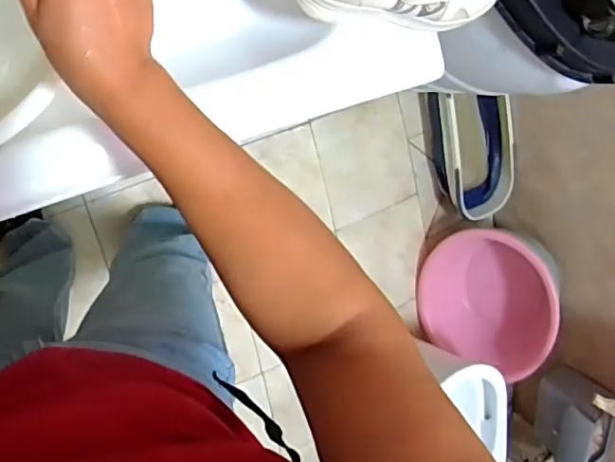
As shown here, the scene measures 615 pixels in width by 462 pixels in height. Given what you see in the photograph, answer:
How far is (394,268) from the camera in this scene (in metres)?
1.709

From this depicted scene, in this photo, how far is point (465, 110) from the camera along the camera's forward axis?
5.149 ft

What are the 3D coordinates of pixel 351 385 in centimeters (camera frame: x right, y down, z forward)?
(2.9, 8.5, 32.3)

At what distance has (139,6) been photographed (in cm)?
34.8

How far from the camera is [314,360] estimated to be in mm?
369

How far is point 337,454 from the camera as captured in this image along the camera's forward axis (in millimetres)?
311

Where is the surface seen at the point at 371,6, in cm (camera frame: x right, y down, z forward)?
(7.3, -20.6, 52.7)

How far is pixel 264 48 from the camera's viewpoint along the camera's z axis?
2.163 feet

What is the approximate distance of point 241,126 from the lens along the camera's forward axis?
60.9 centimetres

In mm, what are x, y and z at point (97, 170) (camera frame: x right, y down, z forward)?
(-185, -54, 489)

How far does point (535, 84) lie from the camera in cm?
86.9

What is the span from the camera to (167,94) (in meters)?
0.354
